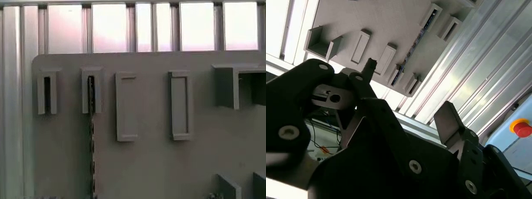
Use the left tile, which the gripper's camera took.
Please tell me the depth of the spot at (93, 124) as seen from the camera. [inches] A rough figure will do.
About 12 in.

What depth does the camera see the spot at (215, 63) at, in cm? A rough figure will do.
It's about 31 cm away.

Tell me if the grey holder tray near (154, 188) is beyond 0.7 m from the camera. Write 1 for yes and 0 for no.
0

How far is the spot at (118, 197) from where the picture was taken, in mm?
It's roughly 312 mm from the lens.

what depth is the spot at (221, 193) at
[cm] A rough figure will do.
The depth is 31 cm.

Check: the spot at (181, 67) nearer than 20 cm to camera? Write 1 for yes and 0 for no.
0

